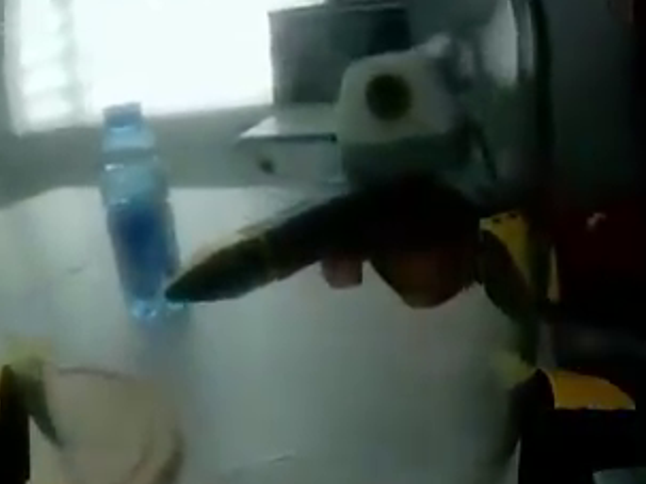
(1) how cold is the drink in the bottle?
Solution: can't tell from a photo
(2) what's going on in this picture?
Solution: it's a blurry view of a pale table with a blue plastic bottle on the left, a dark pointed object reaching across the middle, and some white and dark boxy things at the back near a bright window.
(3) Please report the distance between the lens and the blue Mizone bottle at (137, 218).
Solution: 40.1cm.
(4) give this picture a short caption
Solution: blue bottle on a pale tabletop
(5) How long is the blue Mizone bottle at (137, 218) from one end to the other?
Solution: Maybe 21.1cm.
